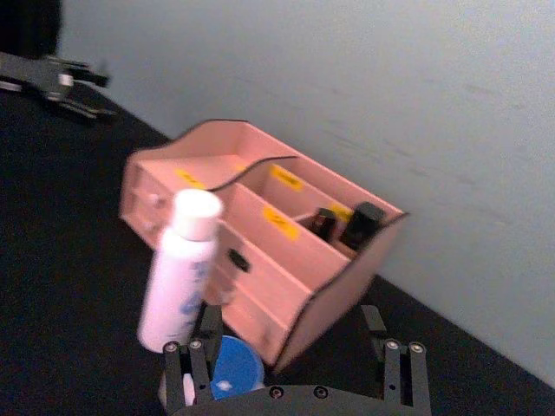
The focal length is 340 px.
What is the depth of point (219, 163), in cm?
48.9
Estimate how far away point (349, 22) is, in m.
0.483
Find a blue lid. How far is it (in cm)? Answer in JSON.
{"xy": [232, 373], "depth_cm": 24.1}
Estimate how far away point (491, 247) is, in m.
0.442
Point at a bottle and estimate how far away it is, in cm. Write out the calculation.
Position in the image: (178, 277)
Edge pixels: (152, 263), (208, 279)
Size in the image = sqrt((208 - 152)^2 + (279 - 263)^2) = 58 px
Real size ≈ 4.5 cm
Distance from the camera = focal length * real size / size in the image = 340 * 4.5 / 58 = 26.4 cm
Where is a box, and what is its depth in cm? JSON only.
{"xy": [261, 261], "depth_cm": 31.3}
